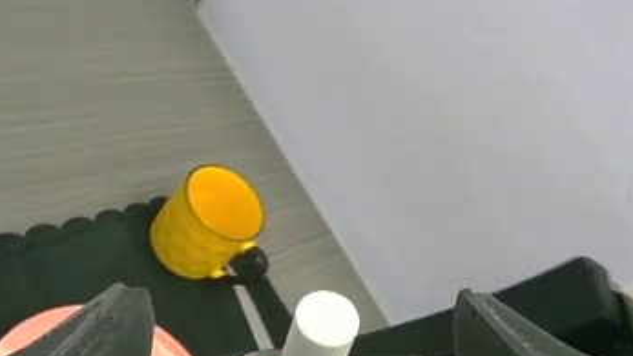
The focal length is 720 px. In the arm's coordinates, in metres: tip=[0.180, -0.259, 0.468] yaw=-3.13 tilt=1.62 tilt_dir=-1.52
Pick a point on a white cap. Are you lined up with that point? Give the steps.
White cap: pixel (323, 331)
Going straight down, the gripper lands: below the picture
Error right in the picture ≈ 0.016 m
Error up in the picture ≈ 0.009 m
Picture right, in the arm's axes = (cos(yaw), sin(yaw)) = (cos(-3.13), sin(-3.13)) = (-1.000, -0.012)
Picture up, in the arm's axes = (-sin(yaw), cos(yaw)) = (0.012, -1.000)
Move = error right × picture right + error up × picture up = 0.016 × (-1.000, -0.012) + 0.009 × (0.012, -1.000) = (-0.016, -0.009) m
New position = tip + move = (0.180, -0.259) + (-0.016, -0.009) = (0.164, -0.268) m
Distance to move = √((-0.016)² + (-0.009)²) = 0.018 m
Lined up (within 0.02 m)? 0.018 < 0.02, so yes
